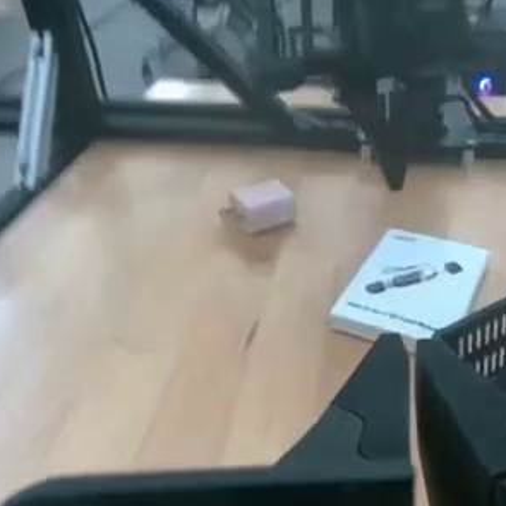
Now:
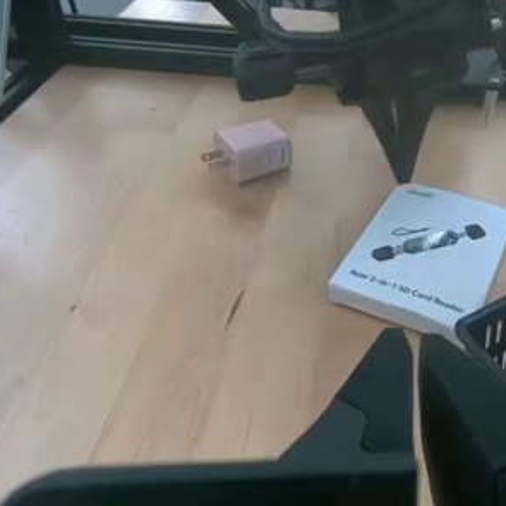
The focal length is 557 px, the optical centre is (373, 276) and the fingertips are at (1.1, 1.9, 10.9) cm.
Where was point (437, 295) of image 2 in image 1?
[421, 320]
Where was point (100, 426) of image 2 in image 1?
[140, 437]
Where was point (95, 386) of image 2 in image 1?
[135, 404]
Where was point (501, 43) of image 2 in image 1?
[476, 110]
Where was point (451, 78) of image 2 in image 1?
[432, 139]
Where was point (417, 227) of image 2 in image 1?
[404, 265]
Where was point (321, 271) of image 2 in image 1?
[323, 305]
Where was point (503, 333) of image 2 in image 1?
[474, 345]
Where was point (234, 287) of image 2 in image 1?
[249, 319]
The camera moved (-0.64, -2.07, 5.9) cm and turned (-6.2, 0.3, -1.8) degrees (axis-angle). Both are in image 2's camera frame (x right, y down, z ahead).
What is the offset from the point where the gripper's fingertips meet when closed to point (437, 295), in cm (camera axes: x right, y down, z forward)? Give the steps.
Match in image 1: (421, 320)
Lens distortion: small
With the camera's turn undone = (421, 320) rotated by (6.2, -0.3, 1.8) degrees = (417, 261)
Parallax in y = 261 - 295 = -34 px
Pixels from centre = 261 - 276 = -15 px
Depth = (focal length * move down - pixels from centre * move ahead) / parallax = (557 * (-2.07) - (-15) * 5.9) / (-34) = (-1152.99 - (-88.5)) / (-34) = -1064.49 / (-34) = 31.3 cm
Right of the camera = (x - centre x) * depth / focal length = (437 - 373) * 31.3 / 557 = 3.6 cm
Down from the camera = (y - centre y) * depth / focal length = (295 - 276) * 31.3 / 557 = 1.1 cm
From the fingertips = (right, down, depth) - fingertips = (3.6, 1.1, 31.3) - (1.1, 1.9, 10.9) = (2.5, -0.8, 20.4) cm
Would the fingertips close on that exact spot? no
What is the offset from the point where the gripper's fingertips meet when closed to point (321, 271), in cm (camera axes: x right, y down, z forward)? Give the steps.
Match in image 1: (323, 305)
Lens distortion: small
With the camera's turn undone = (323, 305) rotated by (6.2, -0.3, 1.8) degrees = (320, 243)
Parallax in y = 243 - 271 = -28 px
Pixels from centre = 243 - 276 = -33 px
Depth = (focal length * move down - pixels from centre * move ahead) / parallax = (557 * (-2.07) - (-33) * 5.9) / (-28) = (-1152.99 - (-194.7)) / (-28) = -958.29 / (-28) = 34.2 cm
Right of the camera = (x - centre x) * depth / focal length = (321 - 373) * 34.2 / 557 = -3.2 cm
Down from the camera = (y - centre y) * depth / focal length = (271 - 276) * 34.2 / 557 = -0.3 cm
From the fingertips = (right, down, depth) - fingertips = (-3.2, -0.3, 34.2) - (1.1, 1.9, 10.9) = (-4.3, -2.2, 23.3) cm
Would the fingertips close on that exact spot? no
